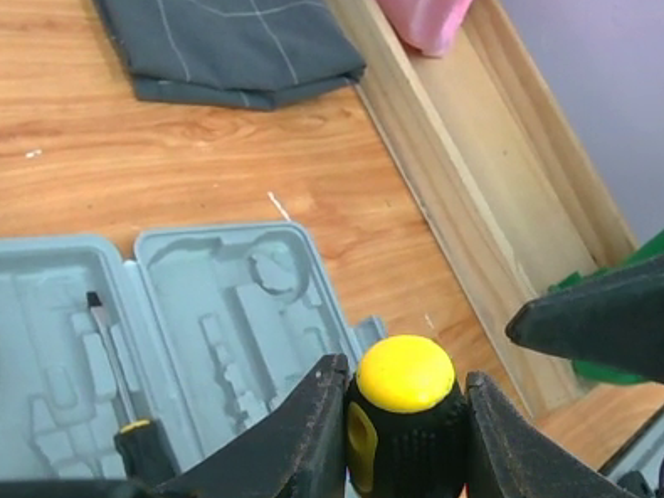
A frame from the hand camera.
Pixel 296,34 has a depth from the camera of 52.4 centimeters.
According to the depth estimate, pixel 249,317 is 39.8 centimeters from the camera.
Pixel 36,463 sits 30.6 centimeters from the camera.
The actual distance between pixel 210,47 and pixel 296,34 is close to 7.4 centimeters.
